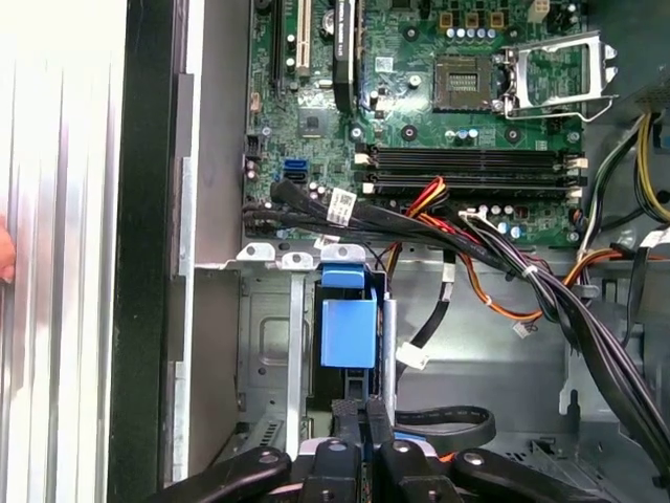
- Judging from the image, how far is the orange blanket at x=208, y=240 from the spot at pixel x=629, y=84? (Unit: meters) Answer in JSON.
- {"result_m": null}
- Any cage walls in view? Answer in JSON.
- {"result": true}
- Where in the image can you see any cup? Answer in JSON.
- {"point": null}
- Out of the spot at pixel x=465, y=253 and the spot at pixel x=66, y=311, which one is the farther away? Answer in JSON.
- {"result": "spot at pixel x=66, y=311"}
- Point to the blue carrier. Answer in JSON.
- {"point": [350, 331]}
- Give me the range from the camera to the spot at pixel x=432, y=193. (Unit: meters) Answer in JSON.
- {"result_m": 0.238}
